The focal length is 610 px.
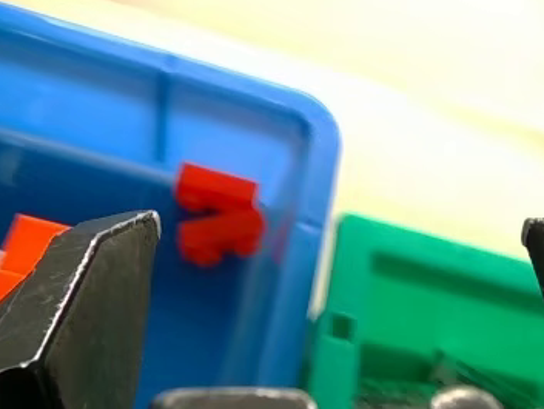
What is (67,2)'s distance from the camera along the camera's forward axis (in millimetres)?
250

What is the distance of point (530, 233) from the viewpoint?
0.319 ft

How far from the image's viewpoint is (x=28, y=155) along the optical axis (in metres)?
0.20

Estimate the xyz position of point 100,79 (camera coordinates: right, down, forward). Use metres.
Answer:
(-0.056, -0.041, 0.203)

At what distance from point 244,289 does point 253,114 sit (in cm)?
5.6

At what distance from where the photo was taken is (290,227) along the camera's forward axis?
6.97 inches

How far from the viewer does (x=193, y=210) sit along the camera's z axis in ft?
0.67

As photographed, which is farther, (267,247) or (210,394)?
(267,247)

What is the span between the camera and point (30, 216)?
0.19m

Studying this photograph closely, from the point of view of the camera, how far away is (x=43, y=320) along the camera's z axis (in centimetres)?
6.3

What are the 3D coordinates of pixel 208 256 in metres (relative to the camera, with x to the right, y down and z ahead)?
(-0.020, 0.017, 0.197)

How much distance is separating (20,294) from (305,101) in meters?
0.14

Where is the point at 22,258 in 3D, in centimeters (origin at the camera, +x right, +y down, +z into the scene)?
(-7.1, 1.5, 17.6)

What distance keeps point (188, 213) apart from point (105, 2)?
0.11 meters

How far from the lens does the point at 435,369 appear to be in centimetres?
18.0

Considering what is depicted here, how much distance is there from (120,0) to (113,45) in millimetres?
77

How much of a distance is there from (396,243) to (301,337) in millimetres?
44

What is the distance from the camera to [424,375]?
17.9 cm

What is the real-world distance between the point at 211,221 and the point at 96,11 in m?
0.11
